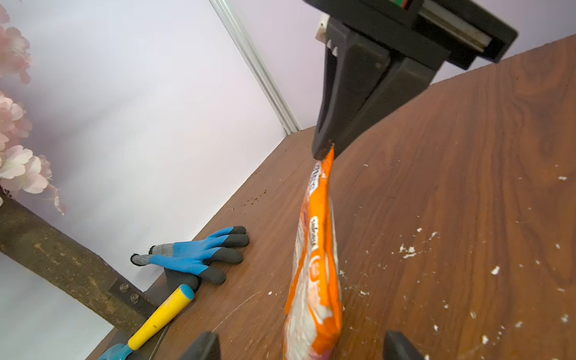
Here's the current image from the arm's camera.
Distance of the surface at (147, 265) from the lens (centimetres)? Approx. 54.6 centimeters.
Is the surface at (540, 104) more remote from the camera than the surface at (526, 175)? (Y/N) Y.
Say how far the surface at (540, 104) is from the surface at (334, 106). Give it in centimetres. Approx. 29.2 centimeters.
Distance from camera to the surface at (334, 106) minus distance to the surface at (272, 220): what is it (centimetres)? Approx. -27.4 centimeters.
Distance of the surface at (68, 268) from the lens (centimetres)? Approx. 34.5 centimeters.
